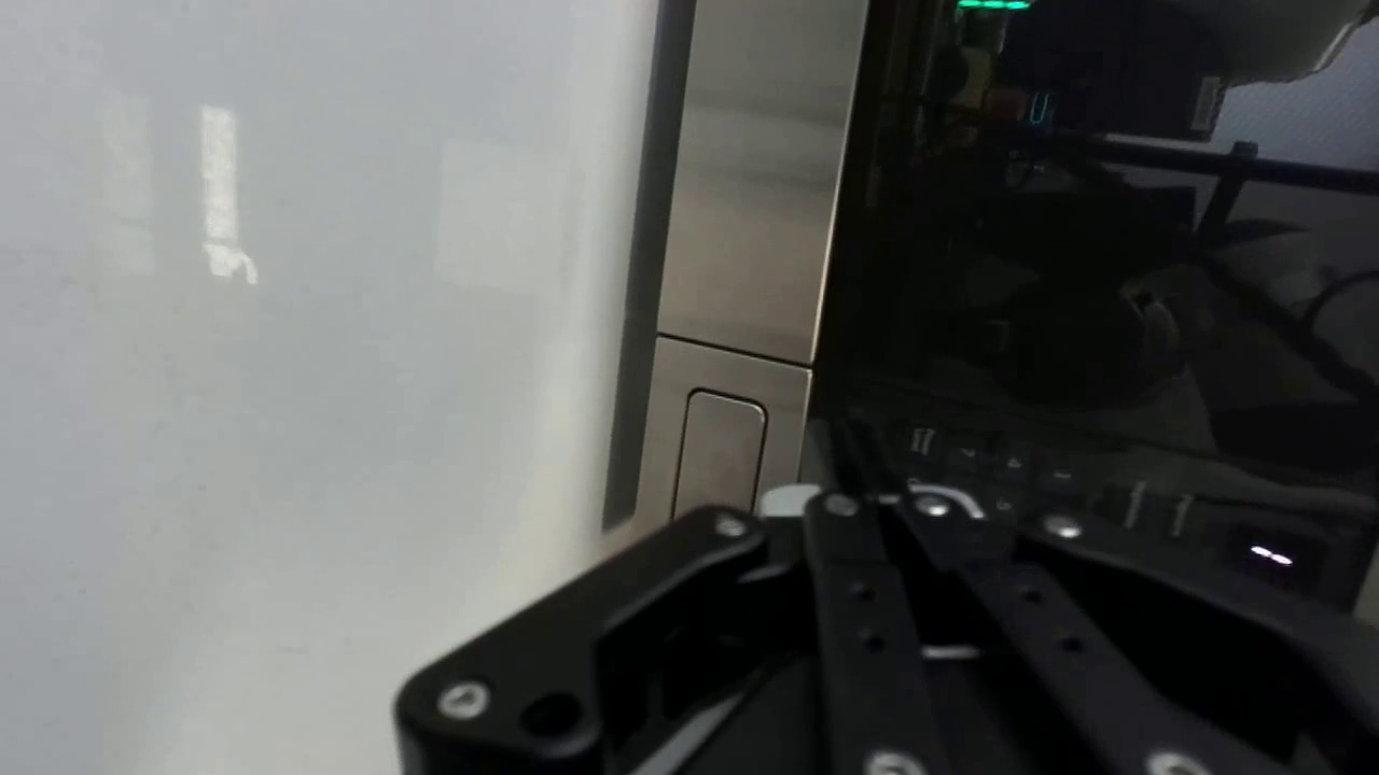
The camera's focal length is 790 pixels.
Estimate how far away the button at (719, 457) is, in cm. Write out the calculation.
True size ≈ 3.0 cm
Opposite edges: (681, 452), (759, 464)
Size in pixels = √((759 - 681)² + (464 - 452)²) = 79 px
Depth = focal length × true size / size in pixels = 790 × 3.0 / 79 = 30.0 cm
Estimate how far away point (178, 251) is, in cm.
13.6
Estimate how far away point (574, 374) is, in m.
0.28
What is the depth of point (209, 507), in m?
0.15
